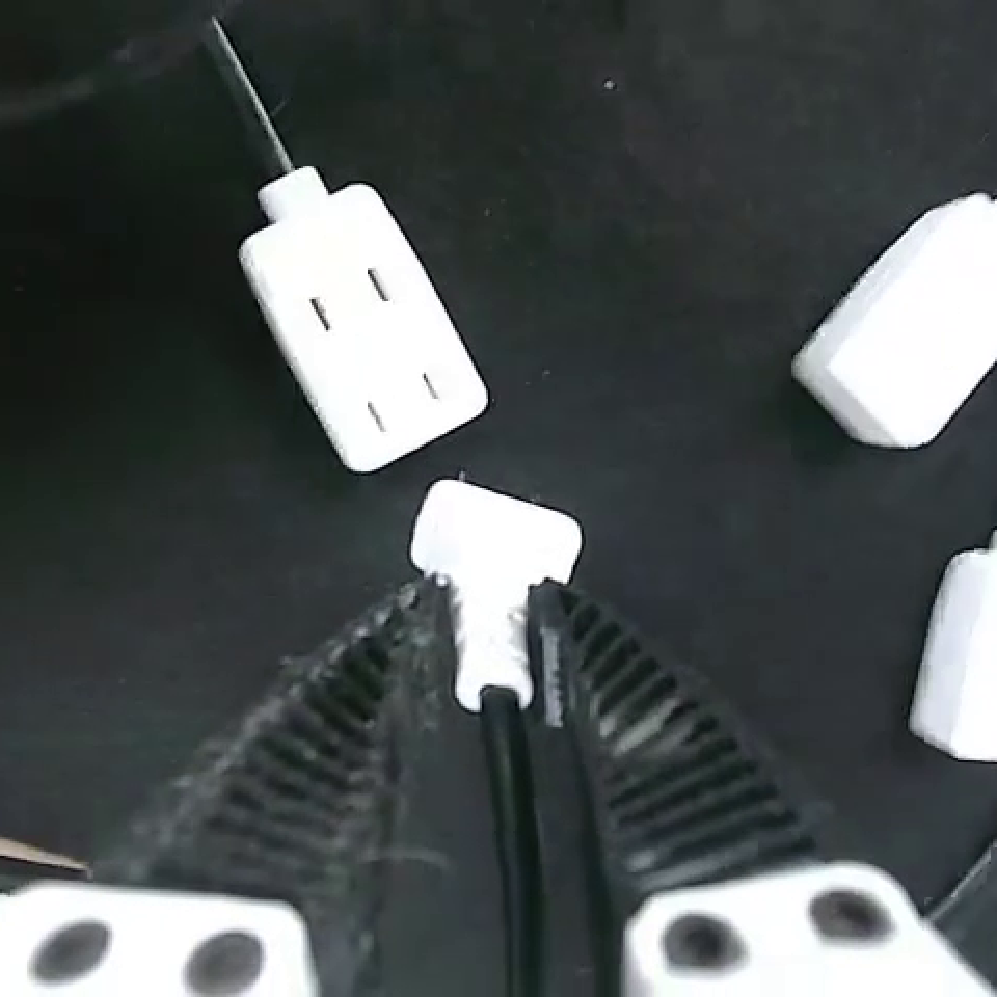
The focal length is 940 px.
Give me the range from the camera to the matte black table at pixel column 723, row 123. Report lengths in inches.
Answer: 7.9 inches
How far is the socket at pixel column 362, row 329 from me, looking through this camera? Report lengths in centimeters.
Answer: 17.2 centimeters
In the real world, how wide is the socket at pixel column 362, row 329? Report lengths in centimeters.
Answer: 3.0 centimeters
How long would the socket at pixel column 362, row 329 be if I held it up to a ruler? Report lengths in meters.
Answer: 0.054 meters
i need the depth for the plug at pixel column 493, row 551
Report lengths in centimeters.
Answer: 14.0 centimeters
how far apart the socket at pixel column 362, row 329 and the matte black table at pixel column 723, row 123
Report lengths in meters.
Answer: 0.090 meters
